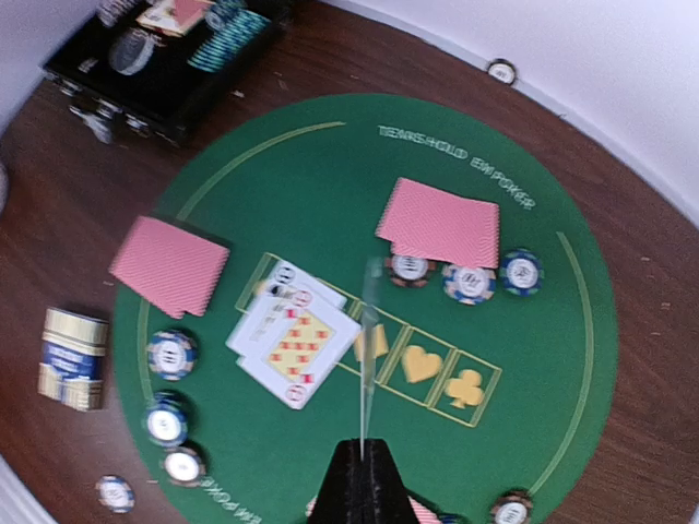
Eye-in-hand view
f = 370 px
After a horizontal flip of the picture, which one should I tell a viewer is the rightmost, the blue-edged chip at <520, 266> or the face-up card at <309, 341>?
the face-up card
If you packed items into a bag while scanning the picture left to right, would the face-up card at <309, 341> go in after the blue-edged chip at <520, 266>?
no
